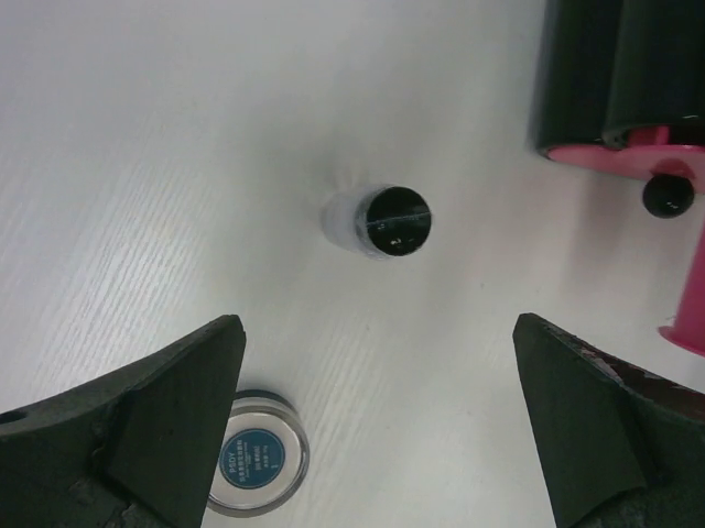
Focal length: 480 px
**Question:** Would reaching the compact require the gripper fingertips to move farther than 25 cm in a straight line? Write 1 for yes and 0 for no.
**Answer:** 0

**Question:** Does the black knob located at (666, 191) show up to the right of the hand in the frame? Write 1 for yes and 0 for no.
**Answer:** 1

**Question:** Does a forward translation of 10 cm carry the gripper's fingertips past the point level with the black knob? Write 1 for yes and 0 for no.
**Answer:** 0

